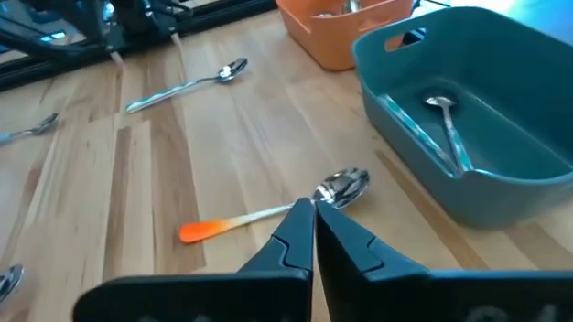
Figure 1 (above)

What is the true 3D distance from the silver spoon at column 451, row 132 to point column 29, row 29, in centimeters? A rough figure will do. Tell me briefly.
Approximately 65 cm.
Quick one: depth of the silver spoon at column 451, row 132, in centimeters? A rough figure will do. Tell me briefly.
The silver spoon at column 451, row 132 sits about 28 cm away.
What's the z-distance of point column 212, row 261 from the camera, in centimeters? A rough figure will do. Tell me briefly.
It's about 24 cm away.
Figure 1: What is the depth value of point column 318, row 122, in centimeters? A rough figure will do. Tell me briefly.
About 33 cm from the camera.
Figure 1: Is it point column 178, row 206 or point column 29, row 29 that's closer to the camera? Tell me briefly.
Point column 178, row 206 is closest.
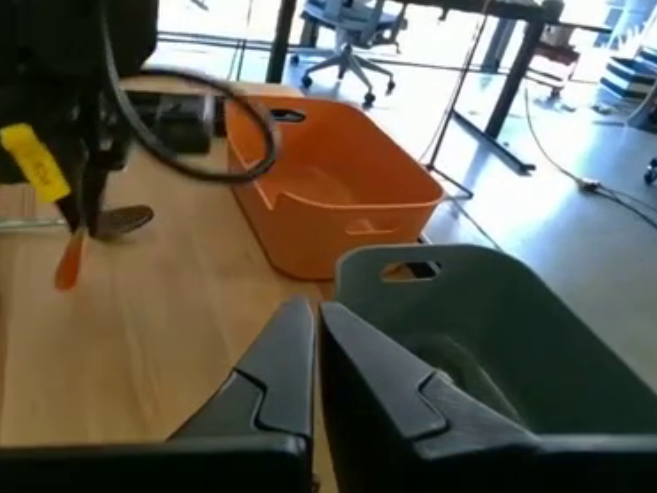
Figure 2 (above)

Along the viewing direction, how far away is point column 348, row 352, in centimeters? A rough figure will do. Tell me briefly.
8 cm, roughly.
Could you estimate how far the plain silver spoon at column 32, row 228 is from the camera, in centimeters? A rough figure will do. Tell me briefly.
Estimated at 43 cm.
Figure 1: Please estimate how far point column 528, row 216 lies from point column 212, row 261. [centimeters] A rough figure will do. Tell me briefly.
Somewhere around 24 cm.
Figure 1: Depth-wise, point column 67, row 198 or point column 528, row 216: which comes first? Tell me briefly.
It's point column 528, row 216.
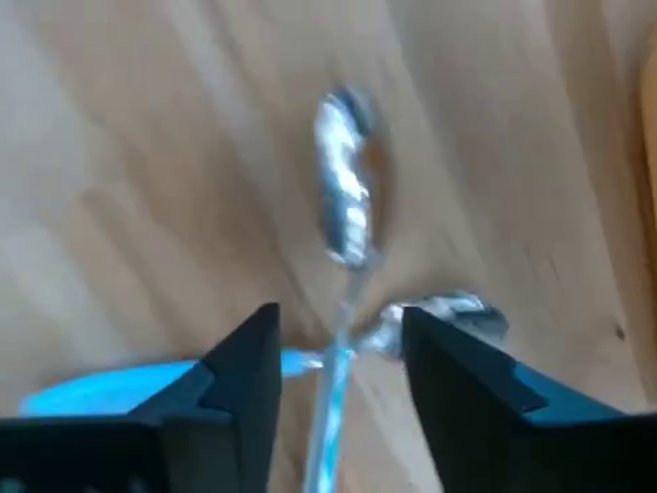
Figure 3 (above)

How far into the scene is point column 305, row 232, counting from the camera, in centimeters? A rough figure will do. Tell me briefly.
I'd estimate 14 cm.
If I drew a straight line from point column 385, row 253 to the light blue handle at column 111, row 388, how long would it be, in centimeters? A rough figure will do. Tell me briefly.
Just about 10 cm.
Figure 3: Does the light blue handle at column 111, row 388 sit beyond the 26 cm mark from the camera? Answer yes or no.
no
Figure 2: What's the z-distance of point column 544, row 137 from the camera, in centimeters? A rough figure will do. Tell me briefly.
Close to 365 cm.
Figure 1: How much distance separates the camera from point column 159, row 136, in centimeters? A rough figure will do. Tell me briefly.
I'd estimate 36 cm.
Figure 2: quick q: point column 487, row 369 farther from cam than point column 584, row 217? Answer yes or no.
no
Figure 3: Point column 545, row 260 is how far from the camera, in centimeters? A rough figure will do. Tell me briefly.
About 16 cm from the camera.
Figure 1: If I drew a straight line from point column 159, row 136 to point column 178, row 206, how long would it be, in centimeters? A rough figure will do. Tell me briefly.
roughly 12 cm
